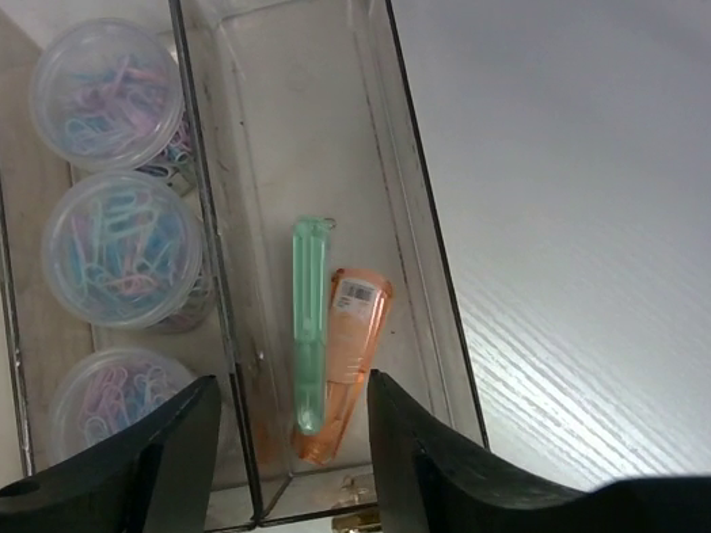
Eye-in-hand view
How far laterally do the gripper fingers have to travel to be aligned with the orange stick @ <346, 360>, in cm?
2.0 cm to the right
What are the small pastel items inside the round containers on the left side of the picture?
They are paper clips.
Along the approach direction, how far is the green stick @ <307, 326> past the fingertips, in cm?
~4.7 cm
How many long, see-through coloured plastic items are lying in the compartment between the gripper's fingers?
There are two of them.
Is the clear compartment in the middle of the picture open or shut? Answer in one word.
Open
